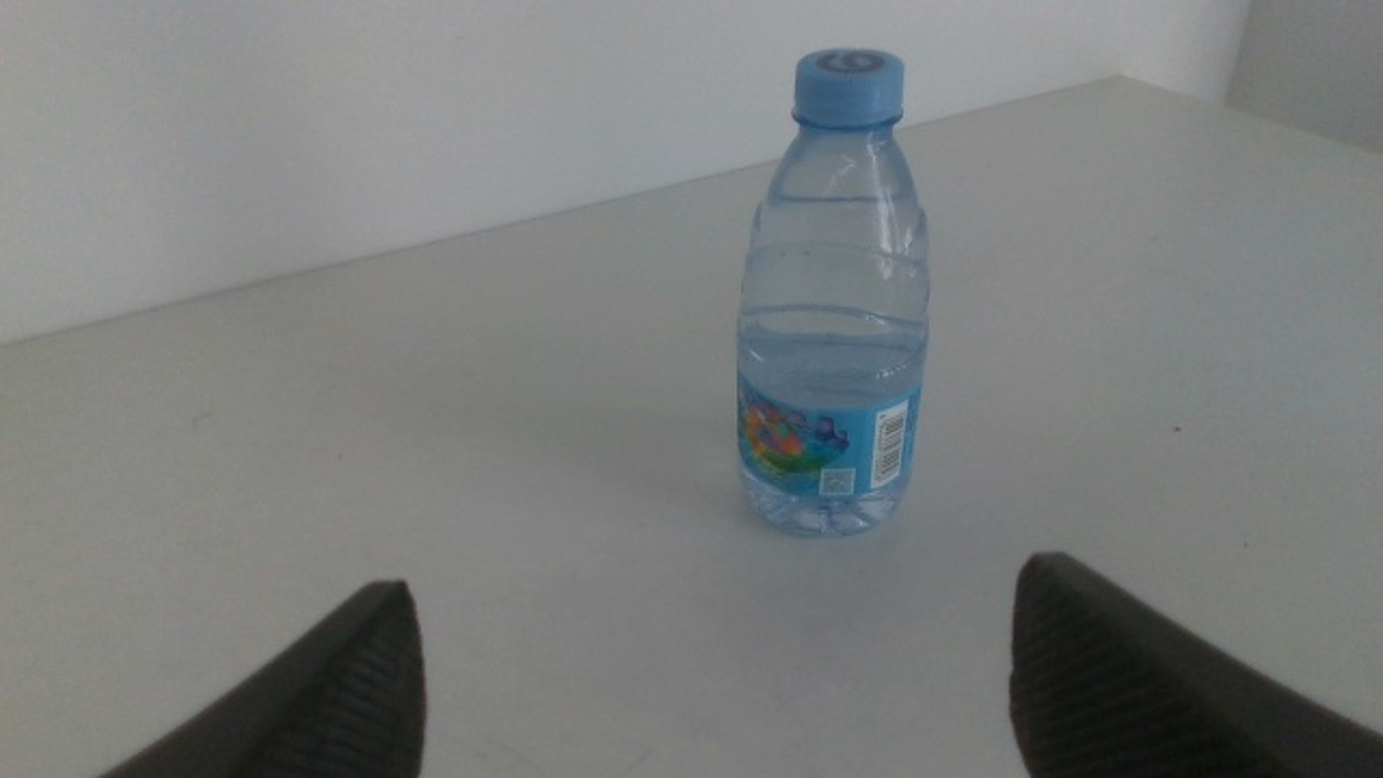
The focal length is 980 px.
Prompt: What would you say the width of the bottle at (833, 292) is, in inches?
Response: 2.4 in, roughly.

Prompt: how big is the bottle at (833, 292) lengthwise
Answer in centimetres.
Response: It's about 16.7 cm long.

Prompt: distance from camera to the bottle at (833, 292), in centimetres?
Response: Somewhere near 31.1 cm.

